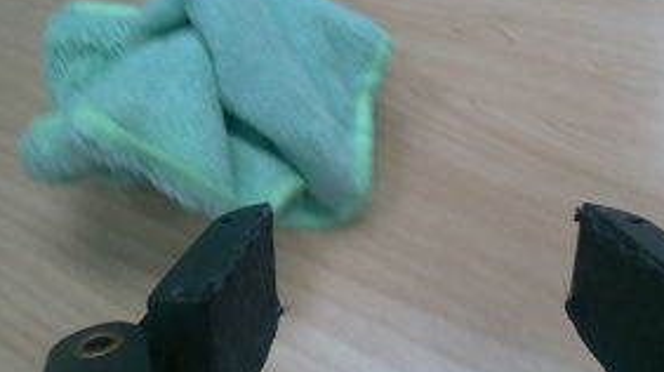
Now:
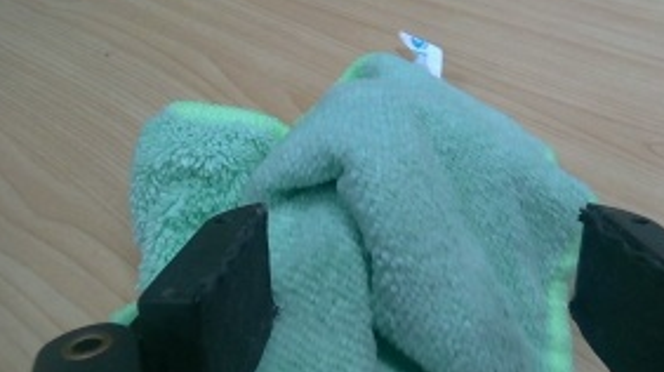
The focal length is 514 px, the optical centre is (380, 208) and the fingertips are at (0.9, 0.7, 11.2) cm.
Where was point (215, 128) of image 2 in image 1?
[109, 17]
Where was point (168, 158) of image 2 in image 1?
[73, 38]
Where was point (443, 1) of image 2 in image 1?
out of view
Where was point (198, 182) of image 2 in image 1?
[98, 57]
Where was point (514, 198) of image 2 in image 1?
[322, 31]
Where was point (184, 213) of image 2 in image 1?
[87, 77]
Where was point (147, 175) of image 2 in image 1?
[56, 52]
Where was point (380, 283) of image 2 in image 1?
[220, 69]
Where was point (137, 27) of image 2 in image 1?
out of view
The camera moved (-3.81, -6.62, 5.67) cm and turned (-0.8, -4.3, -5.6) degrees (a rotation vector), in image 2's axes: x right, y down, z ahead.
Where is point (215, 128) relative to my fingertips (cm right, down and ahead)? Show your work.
Same point in image 1: (109, 17)
Lens distortion: small
With the camera's turn undone = (109, 17) rotated by (0.8, 4.3, 5.6) degrees = (174, -8)
Shift in y = -8 - 128 = -136 px
Pixels from centre = -8 - 208 = -216 px
Depth = (focal length · move down - pixels from centre · move ahead) / shift = (514 · (-6.62) - (-216) · 5.67) / (-136) = (-3402.68 - (-1224.72)) / (-136) = -2177.96 / (-136) = 16.0 cm
Right of the camera = (x - centre x) · depth / focal length = (215 - 380) · 16.0 / 514 = -5.1 cm
Down from the camera = (y - centre y) · depth / focal length = (128 - 208) · 16.0 / 514 = -2.5 cm
From the fingertips = (right, down, depth) - fingertips = (-5.1, -2.5, 16.0) - (0.9, 0.7, 11.2) = (-6.0, -3.2, 4.8) cm
Would the fingertips close on that exact spot? no
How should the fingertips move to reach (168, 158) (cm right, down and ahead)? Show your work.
Same point in image 1: (73, 38)
Lens distortion: small
With the camera's turn undone = (73, 38) rotated by (0.8, 4.3, 5.6) degrees = (139, 10)
Shift in y = 10 - 158 = -148 px
Pixels from centre = 10 - 208 = -198 px
Depth = (focal length · move down - pixels from centre · move ahead) / shift = (514 · (-6.62) - (-198) · 5.67) / (-148) = (-3402.68 - (-1122.66)) / (-148) = -2280.02 / (-148) = 15.4 cm
Right of the camera = (x - centre x) · depth / focal length = (168 - 380) · 15.4 / 514 = -6.4 cm
Down from the camera = (y - centre y) · depth / focal length = (158 - 208) · 15.4 / 514 = -1.5 cm
From the fingertips = (right, down, depth) - fingertips = (-6.4, -1.5, 15.4) - (0.9, 0.7, 11.2) = (-7.3, -2.2, 4.2) cm
Would the fingertips close on that exact spot? no
